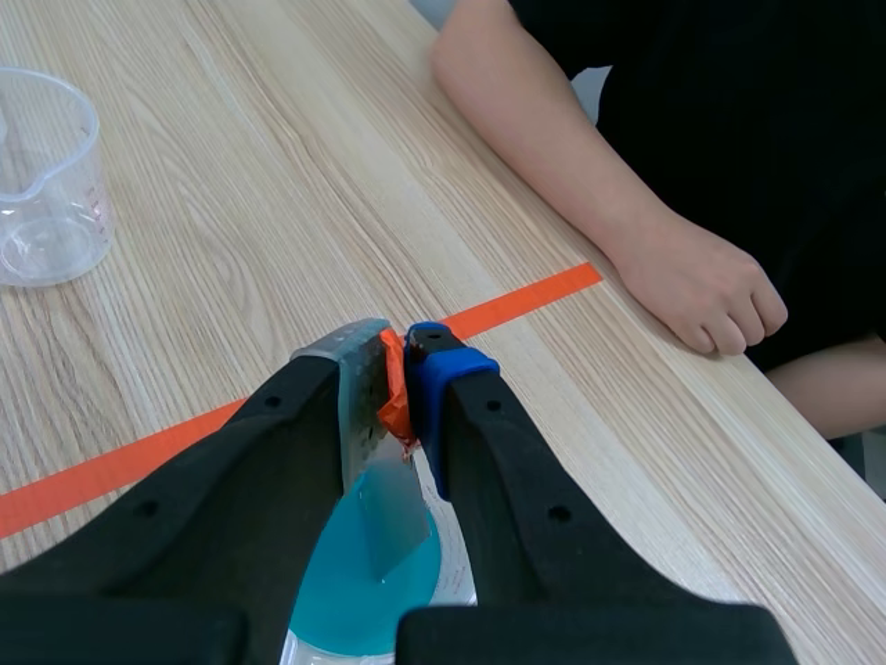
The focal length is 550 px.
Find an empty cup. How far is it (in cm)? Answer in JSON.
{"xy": [40, 180], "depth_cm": 24.2}
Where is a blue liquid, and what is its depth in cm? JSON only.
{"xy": [348, 595], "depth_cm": 23.0}
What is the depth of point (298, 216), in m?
0.39
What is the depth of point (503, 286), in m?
0.40
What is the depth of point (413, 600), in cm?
23.8
